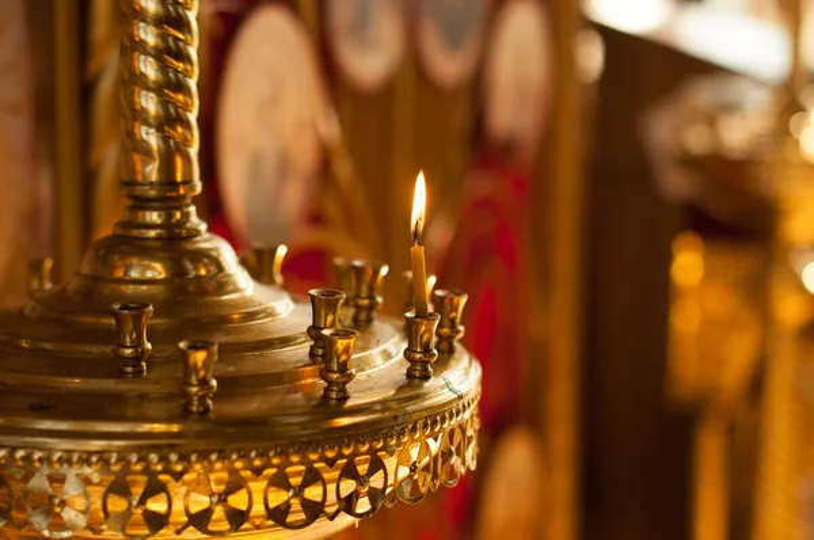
the empty candle holder cup located at (x=338, y=362) camera range:
71.6 centimetres.
the spot at pixel (x=417, y=333) camera range:
75.5 centimetres.
the candle flame located at (x=418, y=206) camera range:
79.6 centimetres.
the lit candle located at (x=419, y=250) camera range:
75.7 centimetres.
the brass candle holder located at (x=132, y=335) camera range:
70.7 centimetres.
the spot at pixel (x=42, y=333) camera range:
75.5 centimetres.
